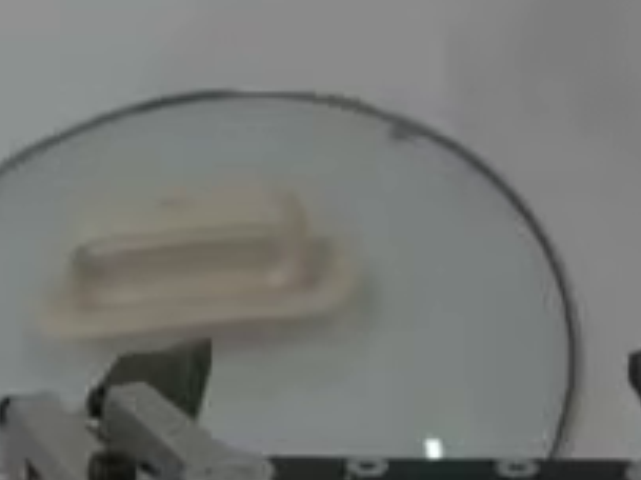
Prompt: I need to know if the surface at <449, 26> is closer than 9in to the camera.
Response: Nope

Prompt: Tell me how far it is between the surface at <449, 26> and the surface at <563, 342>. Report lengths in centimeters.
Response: The distance is about 21.2cm.

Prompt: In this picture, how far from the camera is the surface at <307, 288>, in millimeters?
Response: 384mm from the camera.

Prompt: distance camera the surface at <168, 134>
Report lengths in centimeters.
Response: I'd say 48.7cm.

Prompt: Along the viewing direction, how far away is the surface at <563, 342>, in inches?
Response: 15.6in.

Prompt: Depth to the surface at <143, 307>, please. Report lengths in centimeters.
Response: Somewhere near 38.1cm.

